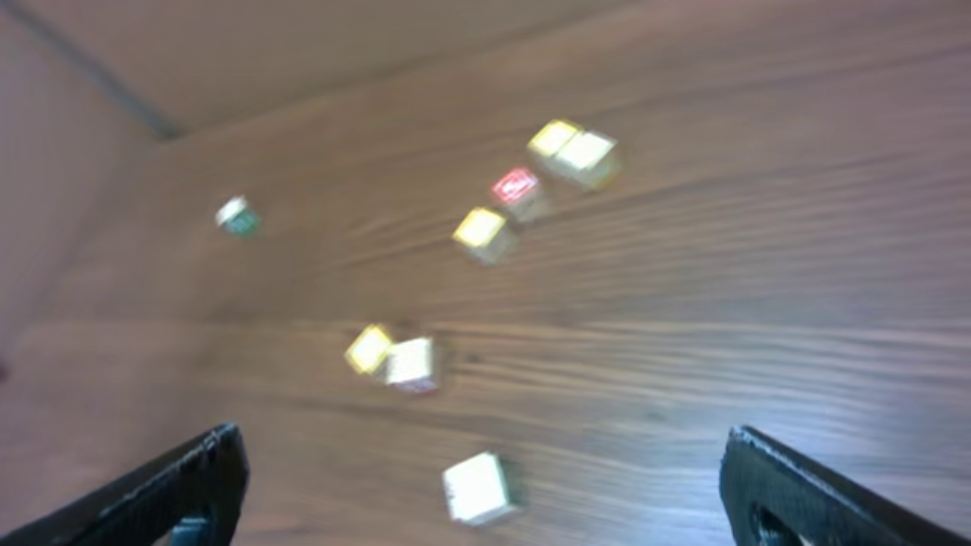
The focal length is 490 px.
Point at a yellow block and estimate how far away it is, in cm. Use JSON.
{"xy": [554, 135], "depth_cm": 41.2}
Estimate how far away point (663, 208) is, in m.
0.36
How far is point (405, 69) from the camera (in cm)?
64.1
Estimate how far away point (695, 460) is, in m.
0.28
